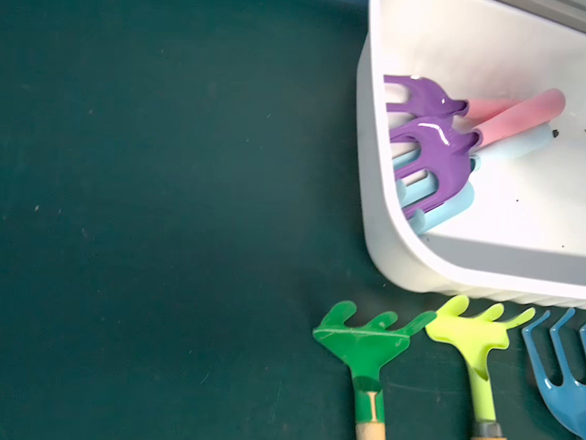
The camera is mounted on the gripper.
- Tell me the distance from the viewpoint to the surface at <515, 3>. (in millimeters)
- 338 millimetres
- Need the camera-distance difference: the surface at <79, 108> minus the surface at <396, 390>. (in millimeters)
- 37 millimetres
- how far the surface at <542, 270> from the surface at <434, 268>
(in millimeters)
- 169 millimetres
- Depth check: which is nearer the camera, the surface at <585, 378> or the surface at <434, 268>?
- The surface at <434, 268>
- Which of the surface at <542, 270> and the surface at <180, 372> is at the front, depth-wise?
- The surface at <180, 372>
